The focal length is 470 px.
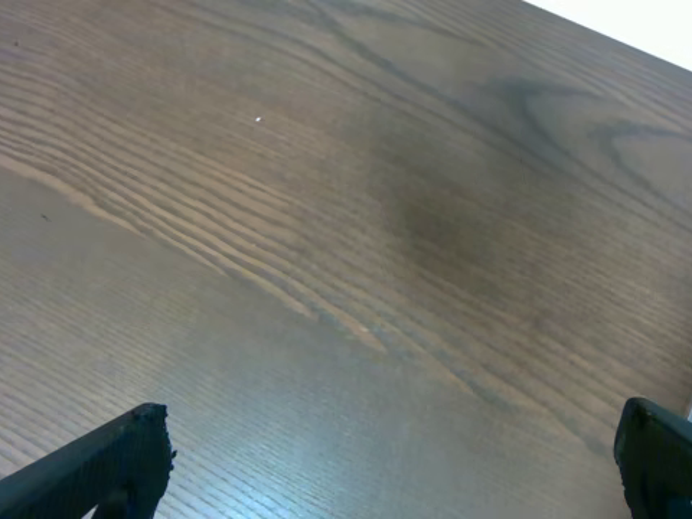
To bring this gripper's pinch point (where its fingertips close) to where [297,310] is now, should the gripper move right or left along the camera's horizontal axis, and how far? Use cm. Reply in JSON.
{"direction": "left", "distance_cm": 4.3}

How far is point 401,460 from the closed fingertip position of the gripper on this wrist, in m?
0.263

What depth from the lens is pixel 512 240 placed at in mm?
368

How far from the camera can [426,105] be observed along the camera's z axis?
0.401 meters

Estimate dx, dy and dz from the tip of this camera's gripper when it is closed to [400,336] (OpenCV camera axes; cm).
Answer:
(3.5, 2.4, 25.8)

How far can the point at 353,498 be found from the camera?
0.327 metres

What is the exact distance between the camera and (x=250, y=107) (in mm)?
407

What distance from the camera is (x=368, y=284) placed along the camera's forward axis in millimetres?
364

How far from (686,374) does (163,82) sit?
0.489m

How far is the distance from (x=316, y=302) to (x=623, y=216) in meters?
0.261

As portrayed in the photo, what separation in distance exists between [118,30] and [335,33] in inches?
7.56

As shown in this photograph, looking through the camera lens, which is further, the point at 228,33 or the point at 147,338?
the point at 228,33

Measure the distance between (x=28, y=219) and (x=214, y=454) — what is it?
0.237m

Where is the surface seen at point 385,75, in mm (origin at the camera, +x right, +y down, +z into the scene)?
(35, -162, 410)

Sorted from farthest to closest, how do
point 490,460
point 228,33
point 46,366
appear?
1. point 228,33
2. point 46,366
3. point 490,460

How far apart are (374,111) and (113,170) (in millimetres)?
221

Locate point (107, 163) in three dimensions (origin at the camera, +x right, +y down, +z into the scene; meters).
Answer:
(-0.195, -0.079, 0.399)

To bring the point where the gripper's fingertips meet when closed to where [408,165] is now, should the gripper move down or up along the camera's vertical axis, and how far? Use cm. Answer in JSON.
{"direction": "up", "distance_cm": 11.3}

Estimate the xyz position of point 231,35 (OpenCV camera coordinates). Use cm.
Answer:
(-10.1, -20.0, 42.6)

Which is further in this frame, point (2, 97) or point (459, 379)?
point (2, 97)

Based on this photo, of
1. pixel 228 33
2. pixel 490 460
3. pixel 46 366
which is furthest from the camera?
pixel 228 33

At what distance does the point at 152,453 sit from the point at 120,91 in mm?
402

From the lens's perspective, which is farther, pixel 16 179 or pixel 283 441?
pixel 16 179

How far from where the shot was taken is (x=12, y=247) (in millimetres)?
384

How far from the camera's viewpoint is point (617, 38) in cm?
40.9

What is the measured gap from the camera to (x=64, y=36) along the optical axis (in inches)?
16.97

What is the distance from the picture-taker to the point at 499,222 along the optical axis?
1.221 ft
